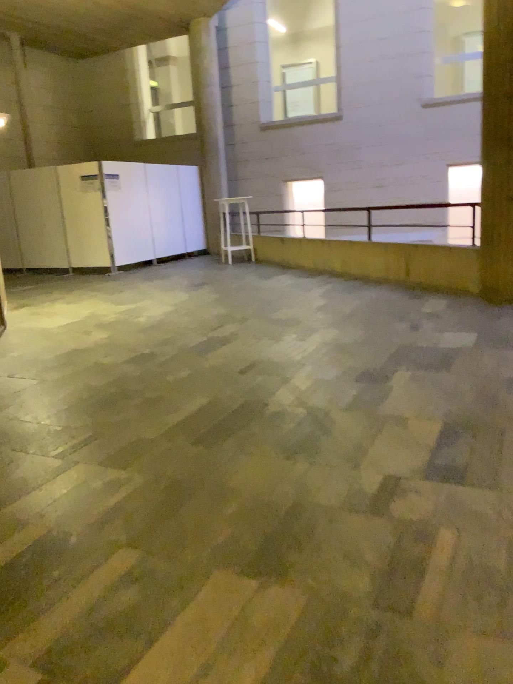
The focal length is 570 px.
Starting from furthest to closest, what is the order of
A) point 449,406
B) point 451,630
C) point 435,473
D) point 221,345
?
point 221,345
point 449,406
point 435,473
point 451,630

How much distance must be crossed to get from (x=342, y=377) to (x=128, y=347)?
187 cm

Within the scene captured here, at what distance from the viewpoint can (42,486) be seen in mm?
2299

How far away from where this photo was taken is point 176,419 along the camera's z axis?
2.94 meters

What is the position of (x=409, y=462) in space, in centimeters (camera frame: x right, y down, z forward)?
(62, 52, 229)

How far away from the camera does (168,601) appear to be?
1.57 metres

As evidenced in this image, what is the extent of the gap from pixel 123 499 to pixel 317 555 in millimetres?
810

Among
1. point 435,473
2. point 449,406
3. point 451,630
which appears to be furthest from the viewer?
point 449,406

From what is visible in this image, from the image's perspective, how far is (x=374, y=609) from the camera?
1.49 m

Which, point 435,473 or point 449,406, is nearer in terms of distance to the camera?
point 435,473

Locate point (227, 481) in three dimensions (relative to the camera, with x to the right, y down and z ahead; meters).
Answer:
(-0.11, 0.58, 2.24)

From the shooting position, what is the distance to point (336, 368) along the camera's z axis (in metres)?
3.57

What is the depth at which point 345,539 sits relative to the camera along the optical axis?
1801 millimetres

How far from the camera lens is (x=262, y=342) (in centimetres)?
433

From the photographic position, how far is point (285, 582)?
1.62 m

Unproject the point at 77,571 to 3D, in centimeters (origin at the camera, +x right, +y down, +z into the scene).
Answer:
(-54, 73, 174)

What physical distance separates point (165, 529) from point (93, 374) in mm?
2123

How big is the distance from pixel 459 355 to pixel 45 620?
2.95m

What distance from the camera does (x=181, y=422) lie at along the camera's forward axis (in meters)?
2.90

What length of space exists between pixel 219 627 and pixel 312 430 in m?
1.31

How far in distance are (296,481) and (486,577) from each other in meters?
0.79

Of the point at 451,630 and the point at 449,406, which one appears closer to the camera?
the point at 451,630

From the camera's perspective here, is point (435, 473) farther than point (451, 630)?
Yes
